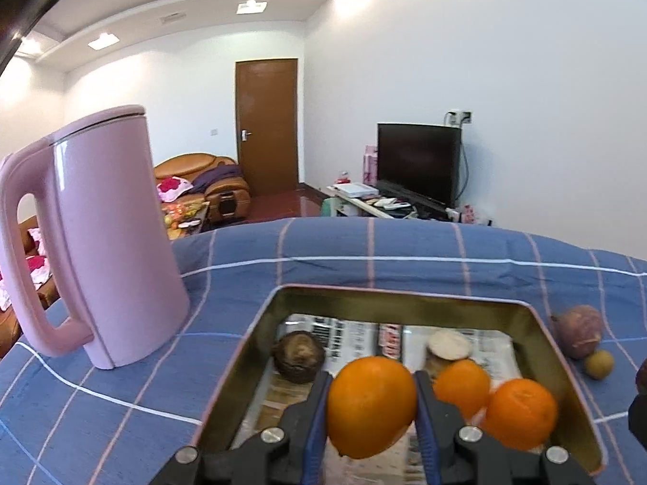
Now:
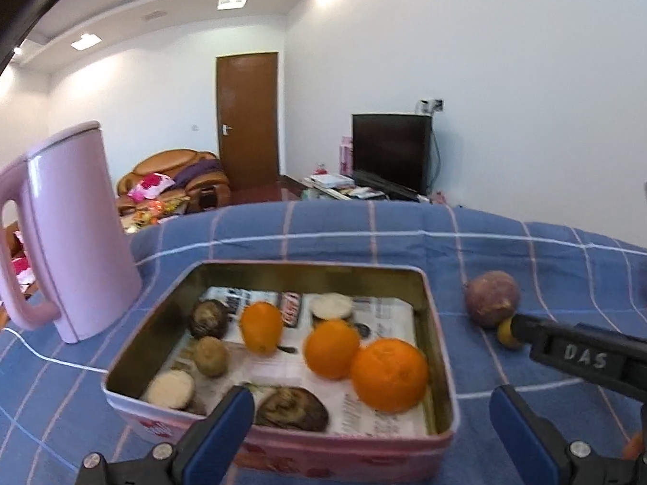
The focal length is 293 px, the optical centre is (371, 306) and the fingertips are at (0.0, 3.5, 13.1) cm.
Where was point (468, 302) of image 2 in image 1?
[560, 335]
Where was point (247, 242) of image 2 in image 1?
[325, 262]
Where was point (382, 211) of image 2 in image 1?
[469, 237]
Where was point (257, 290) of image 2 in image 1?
[350, 320]
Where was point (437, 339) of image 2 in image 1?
[567, 378]
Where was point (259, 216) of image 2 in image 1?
[336, 233]
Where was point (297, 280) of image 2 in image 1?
[398, 310]
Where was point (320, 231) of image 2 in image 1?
[408, 255]
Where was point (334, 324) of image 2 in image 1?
[466, 366]
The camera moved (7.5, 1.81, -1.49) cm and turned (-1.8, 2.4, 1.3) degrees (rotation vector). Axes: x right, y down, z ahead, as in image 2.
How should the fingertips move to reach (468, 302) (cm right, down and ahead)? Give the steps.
Match in image 1: (560, 335)
Lens distortion: too large to triangulate
Depth ≈ 23.7 cm
Right of the camera ≈ 8.1 cm
Down from the camera ≈ -0.3 cm
From the fingertips = (right, down, depth) - fingertips = (8.1, -0.3, 23.7) - (0.0, 3.5, 13.1) = (8.1, -3.8, 10.6) cm
Would closing now pinch that exact spot? no
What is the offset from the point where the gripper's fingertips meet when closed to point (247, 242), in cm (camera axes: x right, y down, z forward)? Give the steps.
Match in image 1: (325, 262)
Lens distortion: too large to triangulate
Depth ≈ 28.4 cm
Right of the camera ≈ -13.1 cm
Down from the camera ≈ -6.7 cm
From the fingertips = (right, down, depth) - fingertips = (-13.1, -6.7, 28.4) - (0.0, 3.5, 13.1) = (-13.1, -10.2, 15.3) cm
Would closing now pinch that exact spot? no
